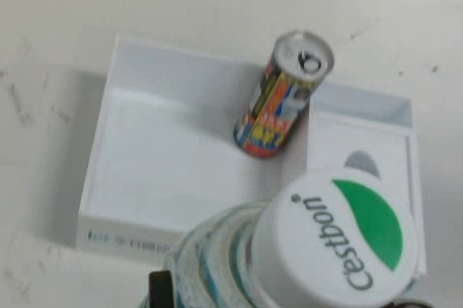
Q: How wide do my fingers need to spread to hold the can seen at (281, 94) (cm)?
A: 4.8 cm.
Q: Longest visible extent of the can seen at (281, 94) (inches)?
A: 5.3 in.
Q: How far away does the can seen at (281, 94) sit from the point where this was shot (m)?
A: 0.549 m.
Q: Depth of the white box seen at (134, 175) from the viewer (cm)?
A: 60.7 cm.
